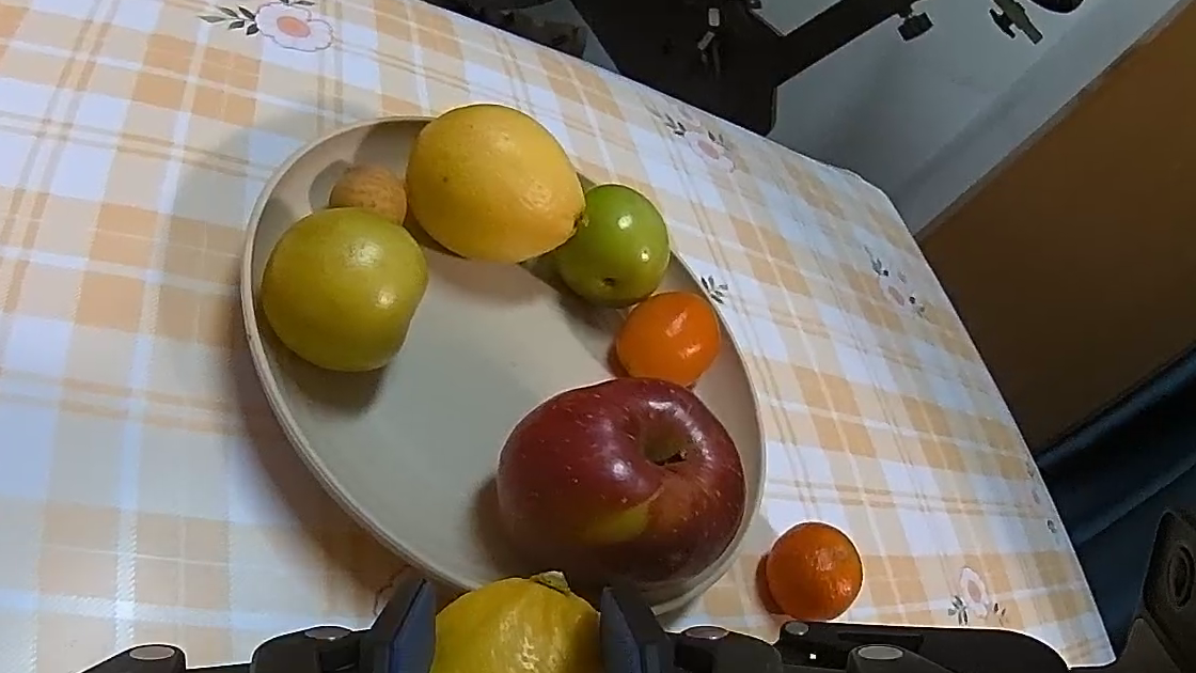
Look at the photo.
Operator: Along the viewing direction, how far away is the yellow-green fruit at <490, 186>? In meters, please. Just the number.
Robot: 0.26
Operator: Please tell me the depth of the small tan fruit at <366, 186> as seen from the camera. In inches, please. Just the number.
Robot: 10
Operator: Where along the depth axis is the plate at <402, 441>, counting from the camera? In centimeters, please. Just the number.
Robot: 24
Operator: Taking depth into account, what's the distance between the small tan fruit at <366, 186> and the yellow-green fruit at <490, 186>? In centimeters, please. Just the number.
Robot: 4
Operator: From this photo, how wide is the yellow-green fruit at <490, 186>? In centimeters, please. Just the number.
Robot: 6
